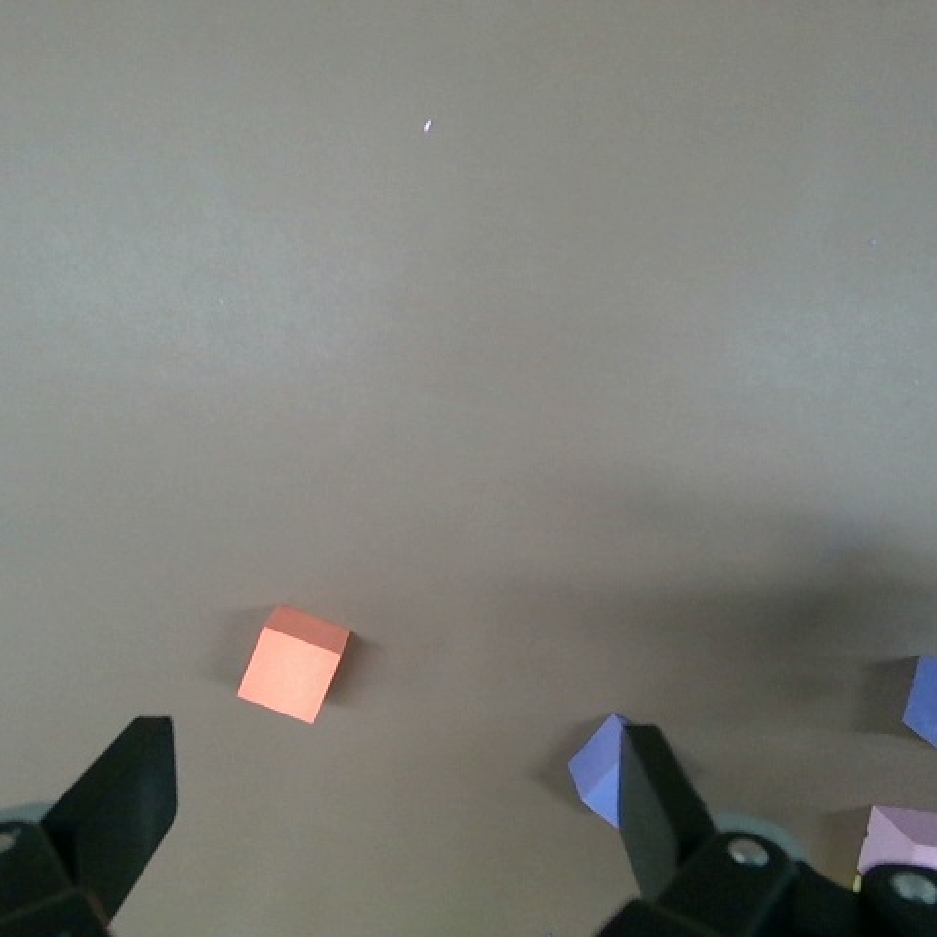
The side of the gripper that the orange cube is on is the left.
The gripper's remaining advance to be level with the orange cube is 16 inches.
